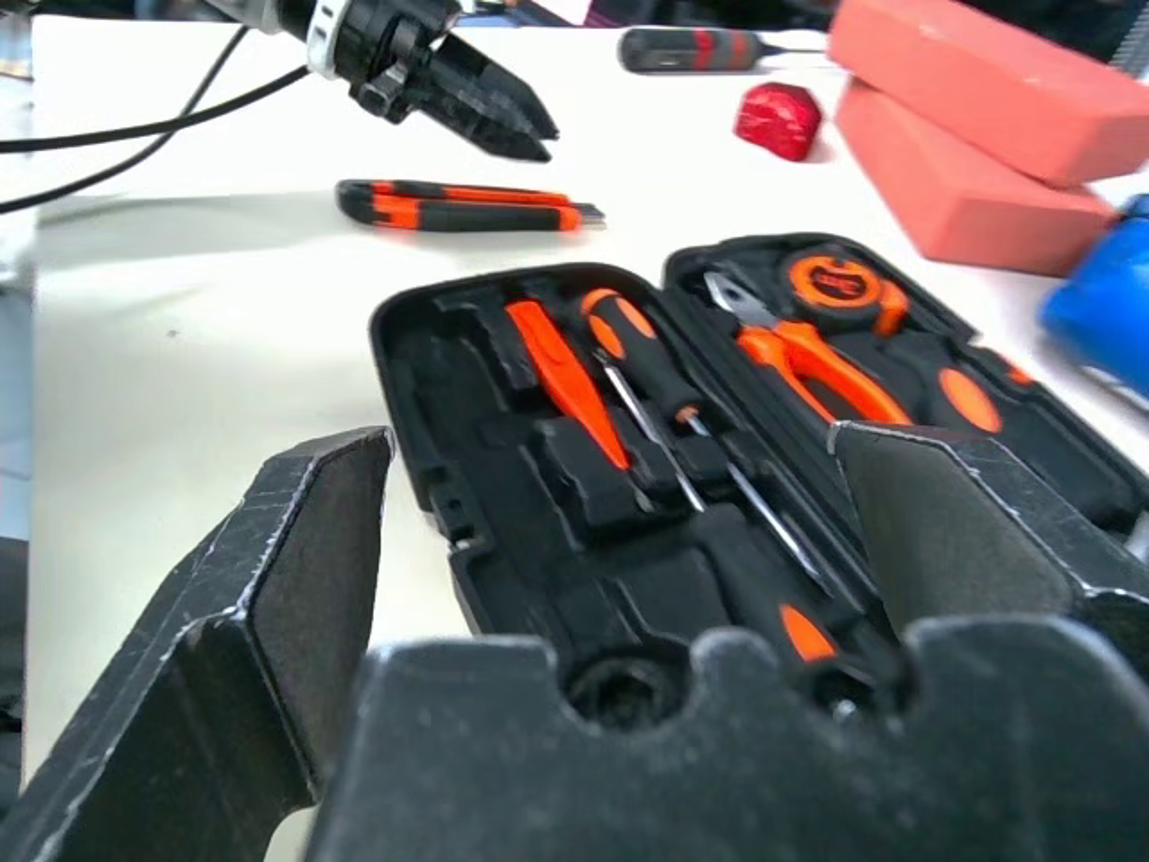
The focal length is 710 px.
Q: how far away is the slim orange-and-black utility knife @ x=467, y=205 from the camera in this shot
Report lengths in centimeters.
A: I'd say 39.8 cm.
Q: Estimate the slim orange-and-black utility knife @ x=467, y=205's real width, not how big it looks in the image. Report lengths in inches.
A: Roughly 1.0 in.
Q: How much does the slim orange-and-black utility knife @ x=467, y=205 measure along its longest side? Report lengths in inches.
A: It's 6.2 in long.
